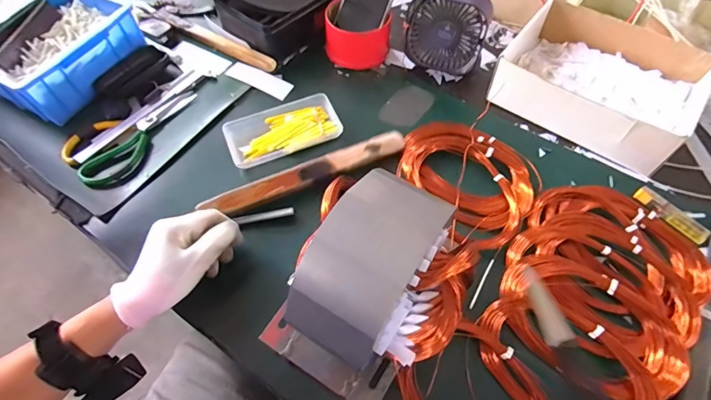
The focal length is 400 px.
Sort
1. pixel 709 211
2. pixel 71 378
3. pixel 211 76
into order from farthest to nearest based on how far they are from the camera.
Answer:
pixel 211 76, pixel 709 211, pixel 71 378

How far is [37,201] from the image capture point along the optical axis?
1445 mm

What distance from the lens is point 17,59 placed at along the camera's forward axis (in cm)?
56.8

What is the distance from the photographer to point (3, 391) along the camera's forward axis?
1.200 ft

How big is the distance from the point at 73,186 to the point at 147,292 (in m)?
0.233

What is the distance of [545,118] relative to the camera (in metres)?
0.559

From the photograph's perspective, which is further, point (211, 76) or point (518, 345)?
point (211, 76)

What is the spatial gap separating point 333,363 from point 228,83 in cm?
45.5

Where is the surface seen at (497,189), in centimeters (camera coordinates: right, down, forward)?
(18.2, -1.4, 51.5)

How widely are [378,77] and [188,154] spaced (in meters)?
0.308

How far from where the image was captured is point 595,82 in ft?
1.854

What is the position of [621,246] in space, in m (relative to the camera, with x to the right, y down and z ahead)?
(0.296, 0.052, 0.444)

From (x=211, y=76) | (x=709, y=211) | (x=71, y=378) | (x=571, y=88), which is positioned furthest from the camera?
(x=211, y=76)

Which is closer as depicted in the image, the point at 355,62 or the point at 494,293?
the point at 494,293

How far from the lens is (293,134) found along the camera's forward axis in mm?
564

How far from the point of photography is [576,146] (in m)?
0.552

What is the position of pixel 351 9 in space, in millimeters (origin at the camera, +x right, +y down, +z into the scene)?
(-6, -305, 642)

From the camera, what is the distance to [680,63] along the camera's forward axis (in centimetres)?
55.6

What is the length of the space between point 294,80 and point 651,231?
528mm

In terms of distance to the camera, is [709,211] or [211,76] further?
[211,76]

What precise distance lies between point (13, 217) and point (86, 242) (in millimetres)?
310

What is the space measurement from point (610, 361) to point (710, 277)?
5.71 inches

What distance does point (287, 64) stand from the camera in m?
0.658
